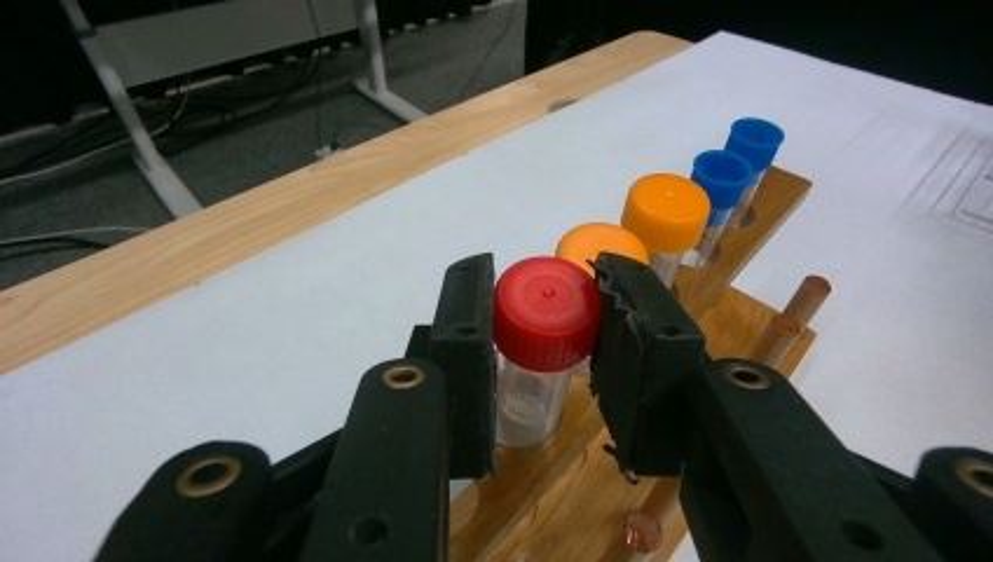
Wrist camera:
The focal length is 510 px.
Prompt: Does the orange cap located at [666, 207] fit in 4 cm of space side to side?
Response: yes

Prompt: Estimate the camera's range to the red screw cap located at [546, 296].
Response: 9.4 cm

